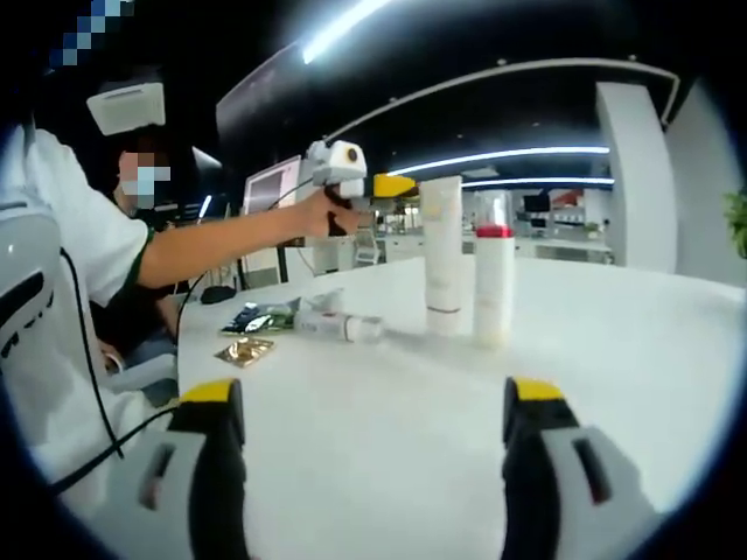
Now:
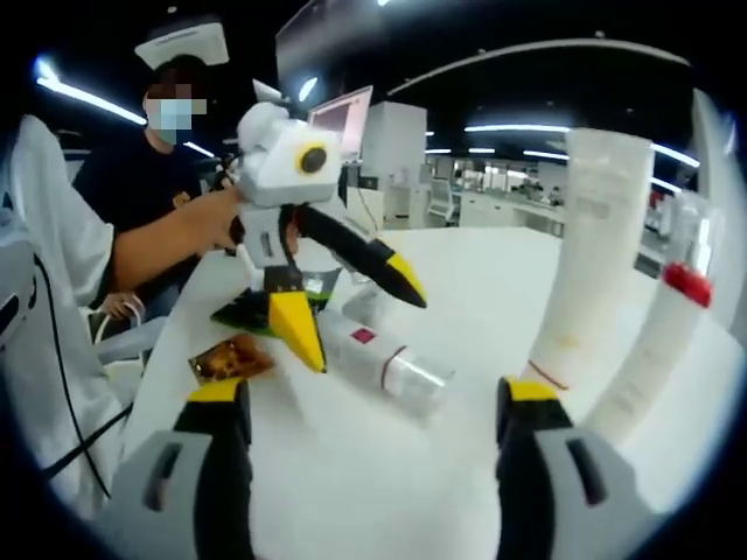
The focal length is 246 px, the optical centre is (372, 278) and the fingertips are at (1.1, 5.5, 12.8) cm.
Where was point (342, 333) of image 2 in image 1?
[315, 317]
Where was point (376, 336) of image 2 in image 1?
[336, 313]
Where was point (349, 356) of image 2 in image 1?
[323, 326]
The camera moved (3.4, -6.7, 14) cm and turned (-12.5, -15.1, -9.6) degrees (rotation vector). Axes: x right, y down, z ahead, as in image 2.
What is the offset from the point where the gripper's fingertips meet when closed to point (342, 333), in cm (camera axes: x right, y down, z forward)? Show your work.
Match in image 1: (315, 317)
Lens distortion: small
Corrected for the turn = (315, 317) rotated by (12.5, 15.1, 9.6) degrees = (380, 258)
Shift in y = 258 - 333 = -75 px
Pixels from centre = 258 - 278 = -20 px
Depth = (focal length * move down - pixels from centre * move ahead) / shift = (246 * (-6.7) - (-20) * 14) / (-75) = (-1648.2 - (-280)) / (-75) = -1368.2 / (-75) = 18.2 cm
Right of the camera = (x - centre x) * depth / focal length = (342 - 372) * 18.2 / 246 = -2.2 cm
Down from the camera = (y - centre y) * depth / focal length = (333 - 278) * 18.2 / 246 = 4.1 cm
Offset = (right, down, depth) - fingertips = (-2.2, 4.1, 18.2) - (1.1, 5.5, 12.8) = (-3.3, -1.4, 5.4) cm
Between the fingers? no
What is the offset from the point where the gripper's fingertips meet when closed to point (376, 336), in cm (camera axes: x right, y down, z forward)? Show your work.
Match in image 1: (336, 313)
Lens distortion: small
Corrected for the turn = (336, 313) rotated by (12.5, 15.1, 9.6) degrees = (400, 258)
Shift in y = 258 - 336 = -78 px
Pixels from centre = 258 - 278 = -20 px
Depth = (focal length * move down - pixels from centre * move ahead) / shift = (246 * (-6.7) - (-20) * 14) / (-78) = (-1648.2 - (-280)) / (-78) = -1368.2 / (-78) = 17.5 cm
Right of the camera: about 0.3 cm
Down from the camera: about 4.3 cm
Offset = (right, down, depth) - fingertips = (0.3, 4.3, 17.5) - (1.1, 5.5, 12.8) = (-0.8, -1.2, 4.7) cm
Between the fingers? no
